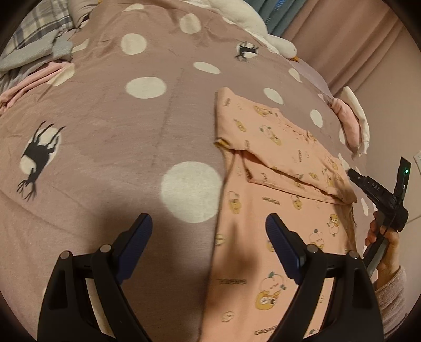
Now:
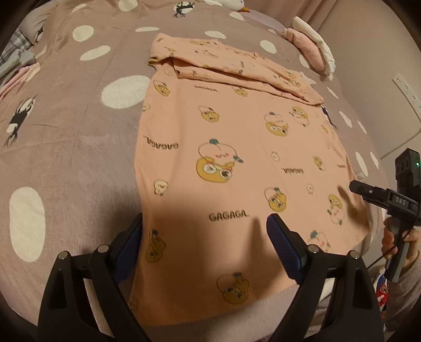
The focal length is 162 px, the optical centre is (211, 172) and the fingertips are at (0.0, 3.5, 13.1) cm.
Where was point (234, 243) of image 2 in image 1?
out of view
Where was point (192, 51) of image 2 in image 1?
[258, 130]
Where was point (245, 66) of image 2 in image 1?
[302, 160]
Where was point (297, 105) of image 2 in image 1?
[334, 211]
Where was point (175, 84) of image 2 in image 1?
[244, 190]
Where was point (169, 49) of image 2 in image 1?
[239, 124]
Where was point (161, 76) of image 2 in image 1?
[234, 180]
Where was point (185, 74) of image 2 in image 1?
[256, 180]
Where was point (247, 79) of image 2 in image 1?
[303, 184]
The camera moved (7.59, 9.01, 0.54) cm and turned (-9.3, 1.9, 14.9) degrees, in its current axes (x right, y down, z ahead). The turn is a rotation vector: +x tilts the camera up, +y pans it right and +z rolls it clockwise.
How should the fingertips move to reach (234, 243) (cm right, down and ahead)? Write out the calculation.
In image 1: out of view, so can't triangulate
Depth ≈ 10.6 cm
Right of the camera ≈ 1.6 cm
Down from the camera ≈ 5.0 cm
Offset = (right, down, depth) - fingertips = (1.6, 5.0, 10.6) - (0.0, 3.5, 13.1) = (1.6, 1.5, -2.5) cm
Would closing now pinch that exact spot? maybe
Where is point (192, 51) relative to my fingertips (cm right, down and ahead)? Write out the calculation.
In image 1: (258, 130)
Lens distortion: too large to triangulate
Depth ≈ 22.6 cm
Right of the camera ≈ -3.3 cm
Down from the camera ≈ -21.1 cm
Offset = (right, down, depth) - fingertips = (-3.3, -21.1, 22.6) - (0.0, 3.5, 13.1) = (-3.3, -24.6, 9.5) cm
Would closing now pinch that exact spot? no
